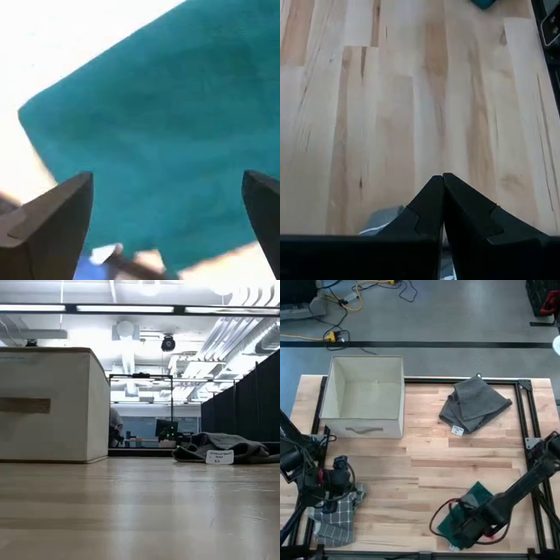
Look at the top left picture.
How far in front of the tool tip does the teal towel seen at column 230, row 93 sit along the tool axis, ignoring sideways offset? 4.3 centimetres.
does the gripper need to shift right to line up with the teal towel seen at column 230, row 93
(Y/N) Y.
